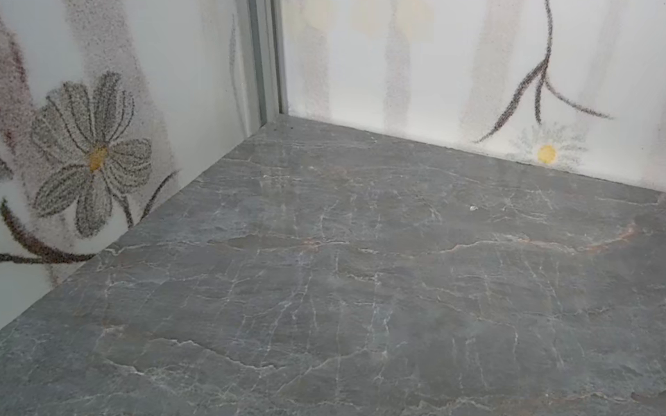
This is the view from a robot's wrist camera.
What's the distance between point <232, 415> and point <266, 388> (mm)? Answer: 19
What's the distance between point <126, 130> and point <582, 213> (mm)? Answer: 379
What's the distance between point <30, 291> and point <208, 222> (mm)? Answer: 119
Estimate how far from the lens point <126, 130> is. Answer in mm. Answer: 408
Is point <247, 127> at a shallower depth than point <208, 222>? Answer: no
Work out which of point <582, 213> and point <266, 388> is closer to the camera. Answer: point <266, 388>
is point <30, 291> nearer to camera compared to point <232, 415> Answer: no
